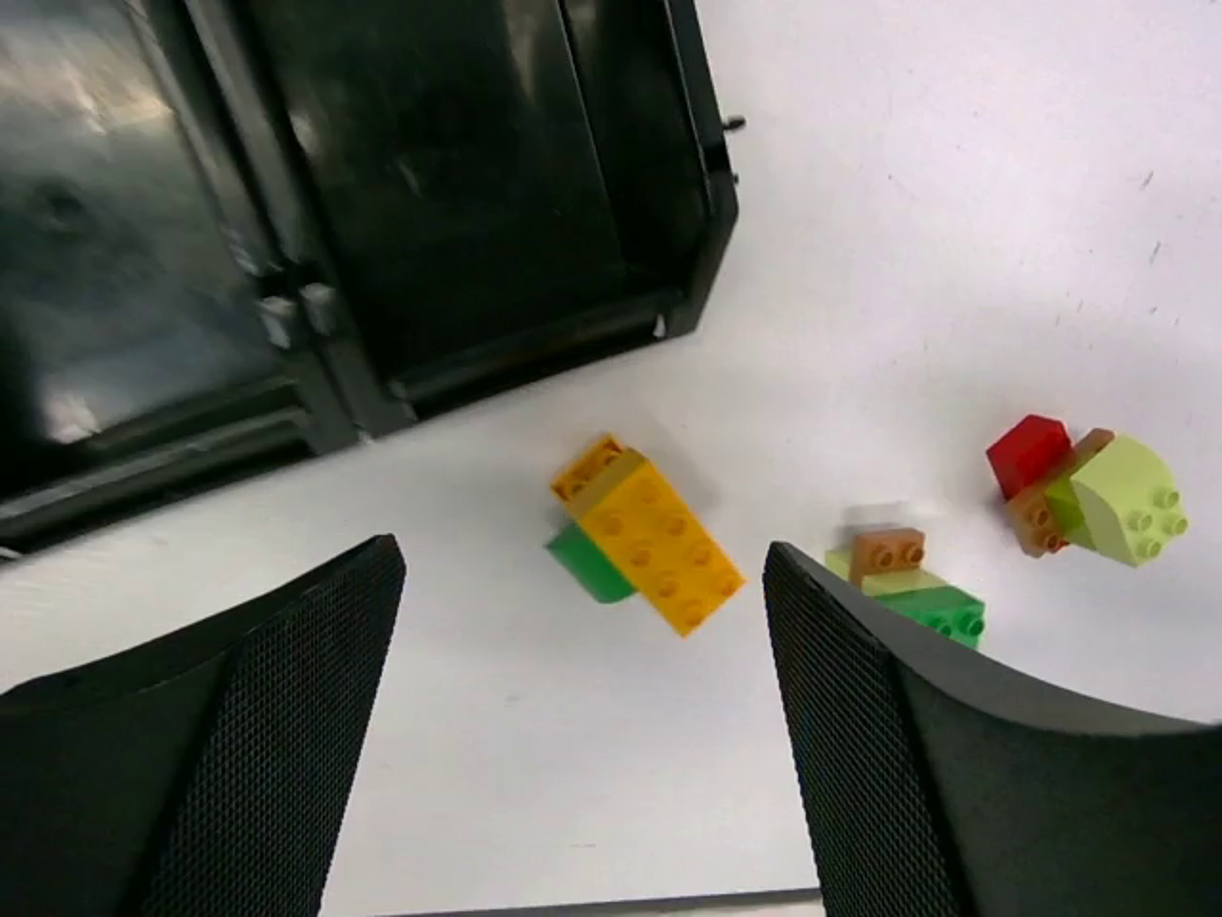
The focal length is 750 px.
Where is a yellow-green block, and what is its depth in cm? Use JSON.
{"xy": [1127, 491], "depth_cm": 31.3}
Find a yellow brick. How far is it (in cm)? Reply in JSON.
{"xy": [631, 511], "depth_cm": 24.5}
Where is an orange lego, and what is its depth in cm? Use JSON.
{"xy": [898, 549], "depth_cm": 32.5}
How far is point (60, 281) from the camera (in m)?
0.224
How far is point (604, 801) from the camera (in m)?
0.345
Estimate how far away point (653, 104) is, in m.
0.205
